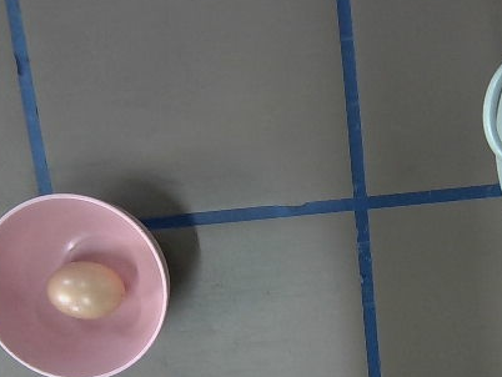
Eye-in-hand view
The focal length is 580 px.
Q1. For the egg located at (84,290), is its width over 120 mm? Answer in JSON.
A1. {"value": false}

